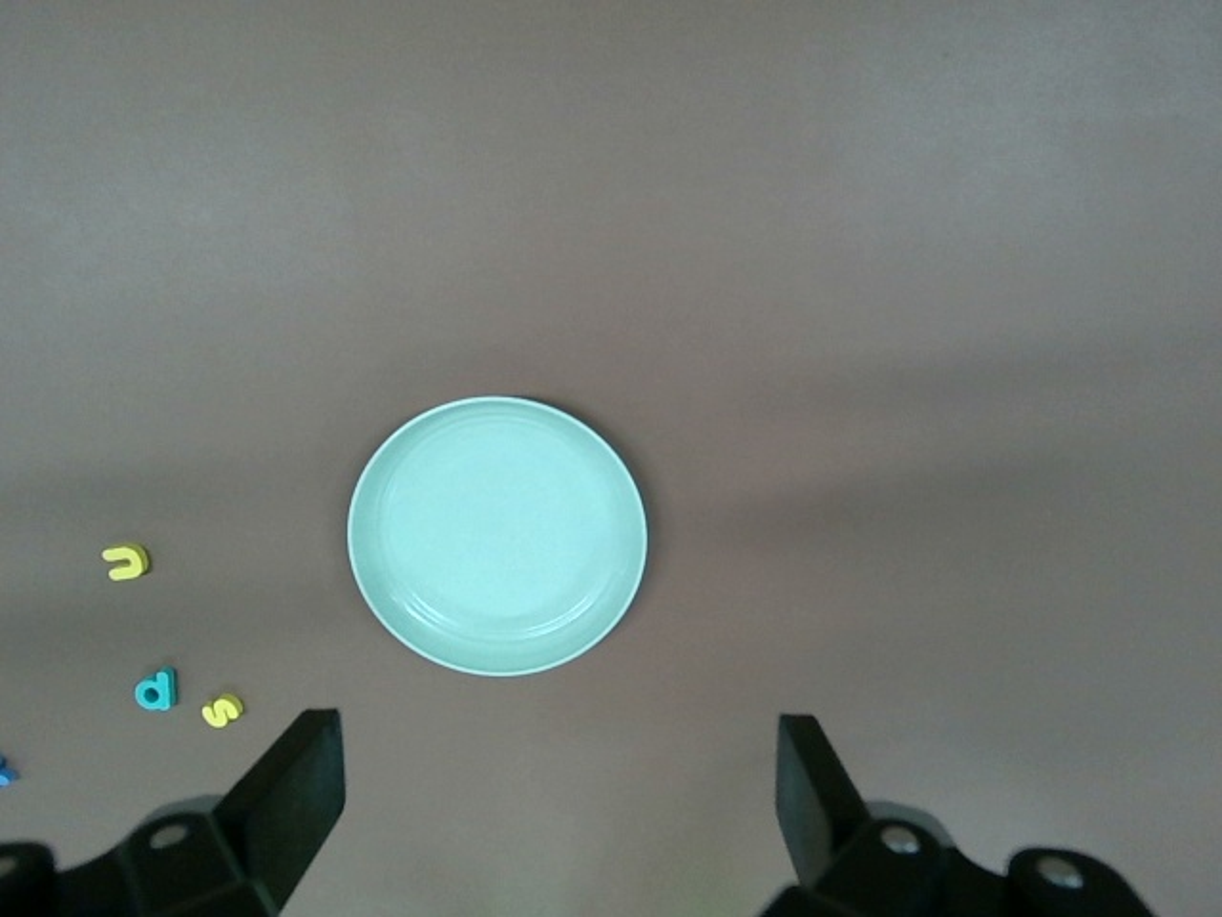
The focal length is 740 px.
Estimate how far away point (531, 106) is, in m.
0.45
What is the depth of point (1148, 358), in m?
0.50
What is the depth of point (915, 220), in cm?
47.2
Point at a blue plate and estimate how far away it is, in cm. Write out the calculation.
Pixel: (499, 516)
Edges: (348, 536), (646, 536)
Size in pixels = 646 − 348 = 298 px
True size ≈ 19.8 cm
Depth = focal length × true size / size in pixels = 740 × 19.8 / 298 = 49.2 cm
